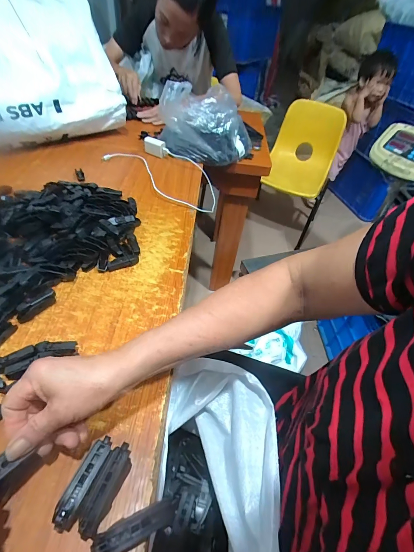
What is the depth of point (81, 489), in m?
0.270
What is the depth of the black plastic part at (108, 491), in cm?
27.7
